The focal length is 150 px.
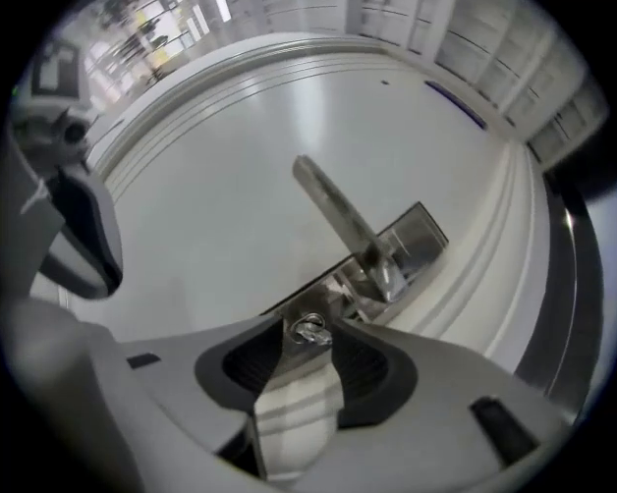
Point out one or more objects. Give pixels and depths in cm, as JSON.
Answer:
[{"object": "plate", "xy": [413, 240], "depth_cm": 15.3}, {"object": "handle", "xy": [339, 215], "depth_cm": 10.1}, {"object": "small silver key", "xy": [308, 330], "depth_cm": 13.2}]

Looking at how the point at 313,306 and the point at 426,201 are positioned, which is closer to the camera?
the point at 313,306

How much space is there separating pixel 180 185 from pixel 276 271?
22.8 centimetres

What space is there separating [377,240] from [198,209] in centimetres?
22.7

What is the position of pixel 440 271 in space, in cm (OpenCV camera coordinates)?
(16.3, 3.2, 14.5)

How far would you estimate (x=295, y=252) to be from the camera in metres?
0.16

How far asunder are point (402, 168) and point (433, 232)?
105mm

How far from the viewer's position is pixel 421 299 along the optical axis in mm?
136

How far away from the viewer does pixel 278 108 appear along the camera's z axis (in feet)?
0.74

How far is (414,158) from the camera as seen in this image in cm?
18.8

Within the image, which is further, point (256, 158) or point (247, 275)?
point (256, 158)

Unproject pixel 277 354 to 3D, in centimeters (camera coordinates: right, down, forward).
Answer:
(-2.2, 7.7, 9.2)

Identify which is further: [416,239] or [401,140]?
[401,140]

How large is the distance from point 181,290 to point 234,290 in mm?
84

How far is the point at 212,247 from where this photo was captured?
0.17 meters

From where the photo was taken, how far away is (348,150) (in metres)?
0.19

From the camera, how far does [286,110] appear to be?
0.731 ft

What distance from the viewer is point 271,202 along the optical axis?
177mm
